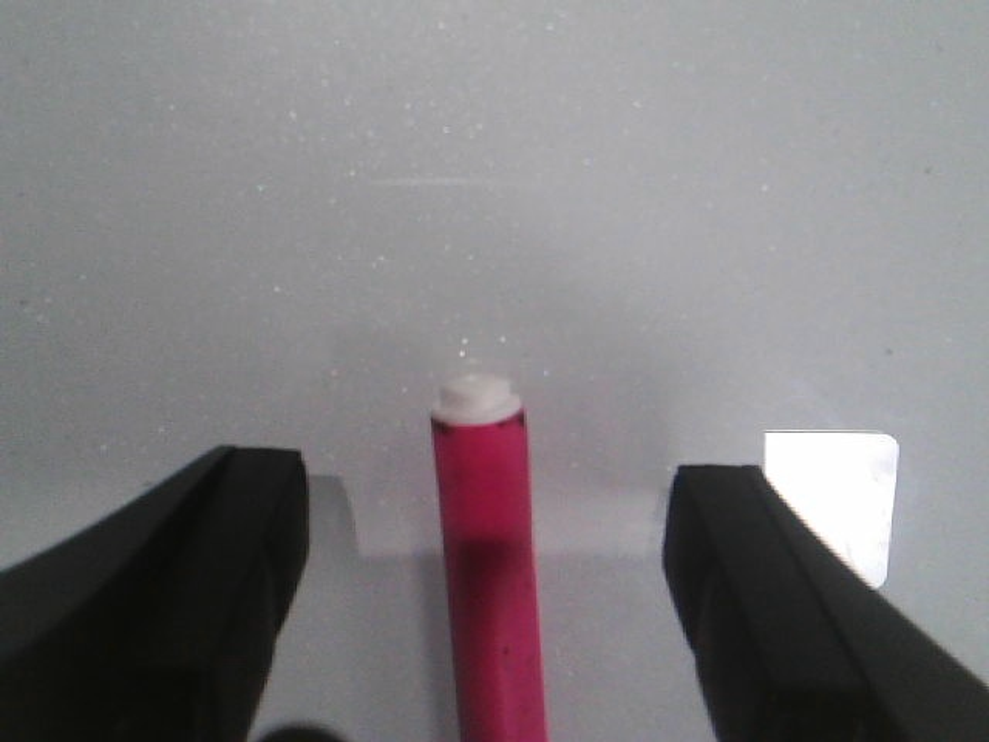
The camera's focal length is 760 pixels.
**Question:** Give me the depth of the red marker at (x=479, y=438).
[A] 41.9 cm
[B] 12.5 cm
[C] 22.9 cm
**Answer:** [B]

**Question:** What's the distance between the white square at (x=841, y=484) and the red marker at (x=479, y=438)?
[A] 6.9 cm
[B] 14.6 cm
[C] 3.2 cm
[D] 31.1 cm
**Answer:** [A]

